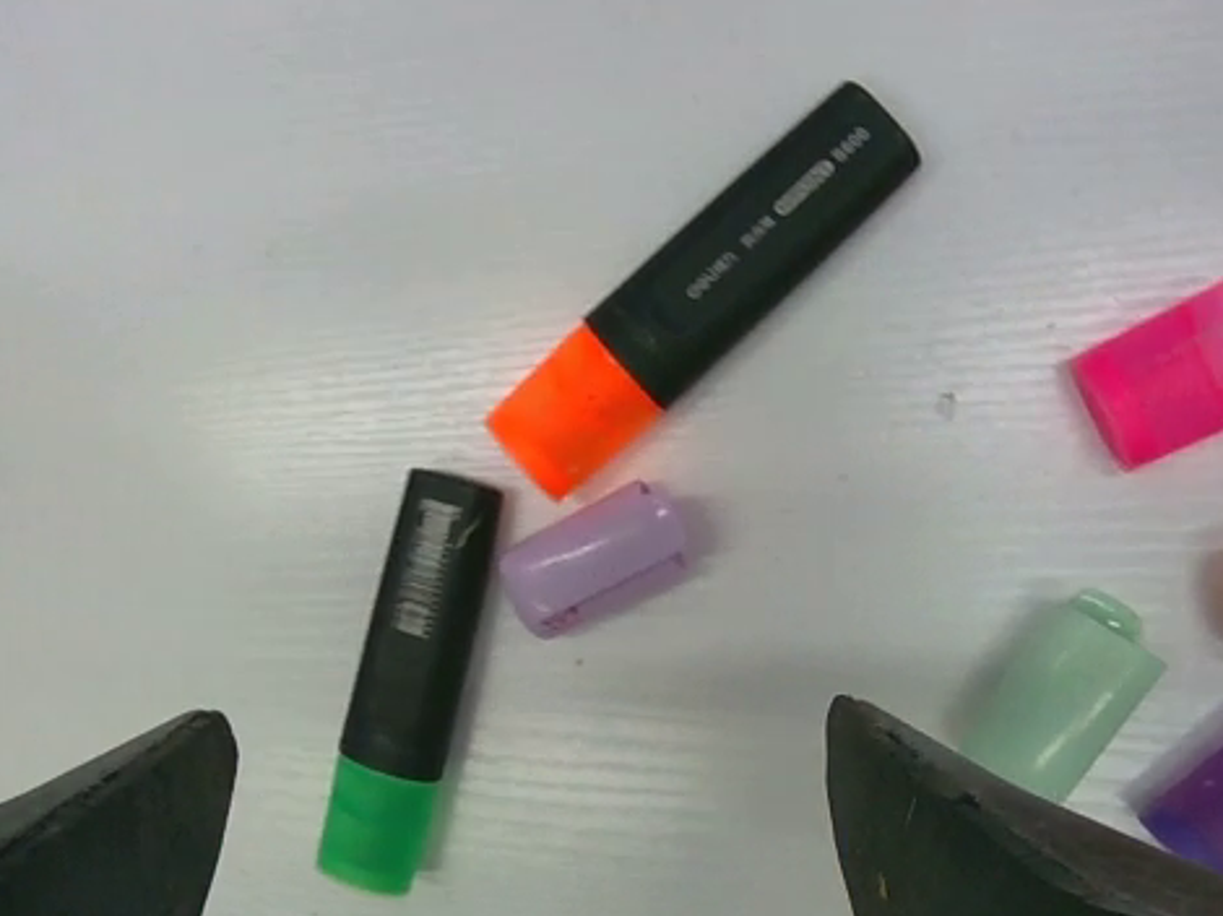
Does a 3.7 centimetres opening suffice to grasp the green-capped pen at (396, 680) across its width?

Yes

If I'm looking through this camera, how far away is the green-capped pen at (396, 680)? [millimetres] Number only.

245

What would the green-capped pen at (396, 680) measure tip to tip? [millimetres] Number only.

104

